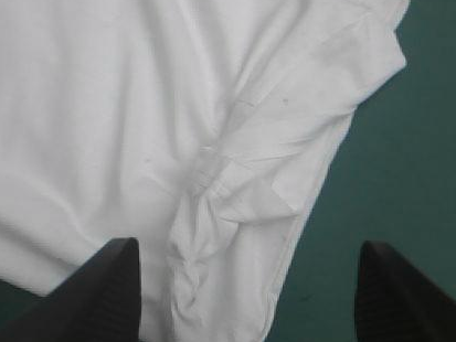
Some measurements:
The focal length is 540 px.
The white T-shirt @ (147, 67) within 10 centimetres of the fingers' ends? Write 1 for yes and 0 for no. 0
